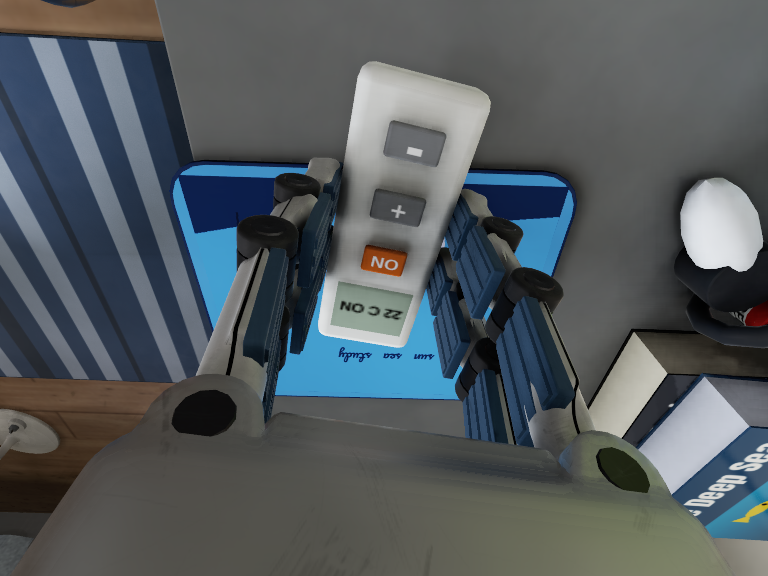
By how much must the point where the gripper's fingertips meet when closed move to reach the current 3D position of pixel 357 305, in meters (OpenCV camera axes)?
(-0.014, 0.023, 0.022)

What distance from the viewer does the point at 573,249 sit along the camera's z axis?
0.786 feet

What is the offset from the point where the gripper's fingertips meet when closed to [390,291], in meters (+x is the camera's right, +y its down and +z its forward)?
(0.001, 0.017, 0.018)

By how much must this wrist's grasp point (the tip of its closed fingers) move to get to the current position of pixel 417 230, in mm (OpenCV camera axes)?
(12, -8, 1)

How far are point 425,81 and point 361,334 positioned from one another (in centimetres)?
11.1

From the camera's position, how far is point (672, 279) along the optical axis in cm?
25.3

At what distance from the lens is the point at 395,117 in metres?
0.125

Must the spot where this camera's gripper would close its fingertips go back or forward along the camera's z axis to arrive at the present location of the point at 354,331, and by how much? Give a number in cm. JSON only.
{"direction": "forward", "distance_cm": 3.3}

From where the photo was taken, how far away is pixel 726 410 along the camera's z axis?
0.736 ft

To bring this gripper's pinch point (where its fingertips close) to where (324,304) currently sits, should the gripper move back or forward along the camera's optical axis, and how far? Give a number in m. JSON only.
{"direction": "forward", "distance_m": 0.025}

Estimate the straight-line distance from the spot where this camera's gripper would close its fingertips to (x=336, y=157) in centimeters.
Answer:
8.7

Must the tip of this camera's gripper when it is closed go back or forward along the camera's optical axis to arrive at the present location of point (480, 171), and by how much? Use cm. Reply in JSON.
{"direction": "forward", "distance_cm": 6.0}

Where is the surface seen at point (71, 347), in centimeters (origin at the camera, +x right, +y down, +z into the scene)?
(-114.9, 21.9, 137.0)

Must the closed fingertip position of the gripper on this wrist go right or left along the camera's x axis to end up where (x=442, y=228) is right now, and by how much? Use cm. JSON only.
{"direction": "right", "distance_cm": 2.2}

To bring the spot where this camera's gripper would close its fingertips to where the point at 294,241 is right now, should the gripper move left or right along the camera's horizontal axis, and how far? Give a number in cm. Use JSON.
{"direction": "left", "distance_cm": 2.4}

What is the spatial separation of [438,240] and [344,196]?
4.2cm

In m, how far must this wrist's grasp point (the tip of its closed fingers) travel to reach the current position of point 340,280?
0.028

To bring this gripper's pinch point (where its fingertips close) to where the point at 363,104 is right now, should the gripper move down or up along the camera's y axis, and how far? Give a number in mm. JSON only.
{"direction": "up", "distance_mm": 45}

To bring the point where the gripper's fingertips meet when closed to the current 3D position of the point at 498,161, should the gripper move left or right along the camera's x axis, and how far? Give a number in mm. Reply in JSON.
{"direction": "right", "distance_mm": 62}

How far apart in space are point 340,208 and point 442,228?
0.041 m
